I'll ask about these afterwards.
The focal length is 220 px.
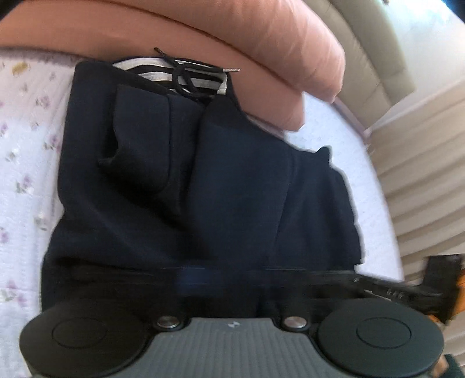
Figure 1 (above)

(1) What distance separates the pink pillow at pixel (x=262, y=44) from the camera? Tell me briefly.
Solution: Around 0.214 metres.
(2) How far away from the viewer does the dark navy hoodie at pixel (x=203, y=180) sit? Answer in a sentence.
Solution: The dark navy hoodie at pixel (x=203, y=180) sits about 0.171 metres away.
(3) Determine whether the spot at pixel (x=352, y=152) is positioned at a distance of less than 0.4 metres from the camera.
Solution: no
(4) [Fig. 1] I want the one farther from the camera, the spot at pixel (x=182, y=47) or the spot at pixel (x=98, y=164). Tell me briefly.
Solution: the spot at pixel (x=182, y=47)
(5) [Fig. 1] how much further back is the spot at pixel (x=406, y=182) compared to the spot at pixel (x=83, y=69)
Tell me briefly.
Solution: By about 1.094 metres.
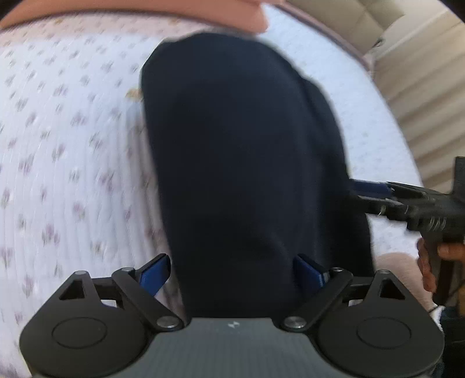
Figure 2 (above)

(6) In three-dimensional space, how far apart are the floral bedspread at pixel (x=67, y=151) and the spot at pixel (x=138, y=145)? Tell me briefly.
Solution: Somewhere around 0.069 metres.
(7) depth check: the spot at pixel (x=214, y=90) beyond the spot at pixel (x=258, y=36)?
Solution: no
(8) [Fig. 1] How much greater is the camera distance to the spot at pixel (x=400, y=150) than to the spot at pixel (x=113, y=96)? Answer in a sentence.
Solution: The spot at pixel (x=400, y=150) is farther by 1.133 metres.
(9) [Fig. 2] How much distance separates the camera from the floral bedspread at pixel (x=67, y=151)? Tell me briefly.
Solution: Around 0.143 metres.
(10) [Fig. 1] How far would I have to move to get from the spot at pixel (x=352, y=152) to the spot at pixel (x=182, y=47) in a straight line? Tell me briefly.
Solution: About 0.834 metres.
